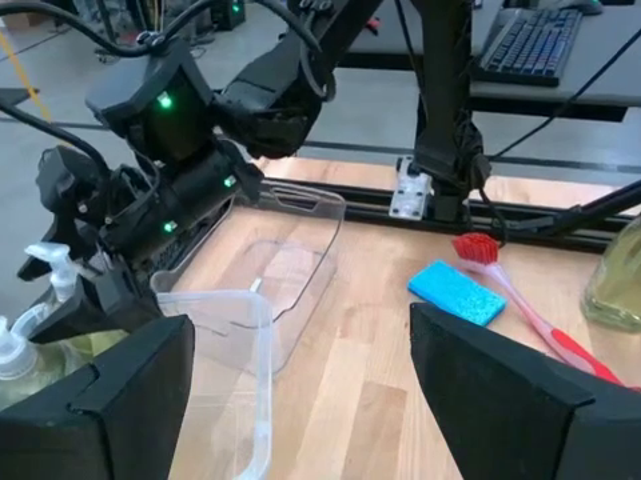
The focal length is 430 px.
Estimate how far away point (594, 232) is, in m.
0.605
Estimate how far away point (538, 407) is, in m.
0.063
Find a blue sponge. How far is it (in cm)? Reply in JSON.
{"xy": [442, 286], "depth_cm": 56.9}
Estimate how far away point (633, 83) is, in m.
0.821
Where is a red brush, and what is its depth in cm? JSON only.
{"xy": [474, 246], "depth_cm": 58.7}
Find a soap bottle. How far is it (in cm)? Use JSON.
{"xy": [27, 367], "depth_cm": 31.0}
